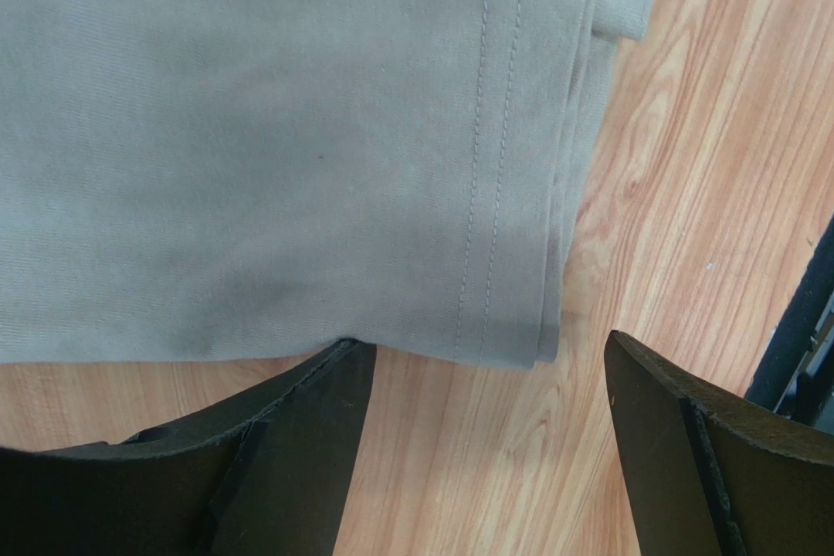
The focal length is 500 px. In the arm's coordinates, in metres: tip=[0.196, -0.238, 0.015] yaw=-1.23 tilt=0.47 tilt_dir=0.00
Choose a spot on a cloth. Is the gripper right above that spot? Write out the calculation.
Cloth: pixel (289, 167)
Where the gripper would land: (483, 330)
Offset right in the picture ≈ -0.049 m
Offset up in the picture ≈ 0.052 m
Picture right, in the arm's axes = (cos(yaw), sin(yaw)) = (cos(-1.23), sin(-1.23)) = (0.334, -0.942)
Picture up, in the arm's axes = (-sin(yaw), cos(yaw)) = (0.942, 0.334)
Move = offset right * picture right + offset up * picture up = -0.049 * (0.334, -0.942) + 0.052 * (0.942, 0.334) = (0.033, 0.064) m
Goal = tip + move = (0.196, -0.238) + (0.033, 0.064) = (0.229, -0.174) m
Length of the move = sqrt(0.033^2 + 0.064^2) = 0.072 m
Lined up (within 0.02 m)? 0.072 >= 0.02, so no
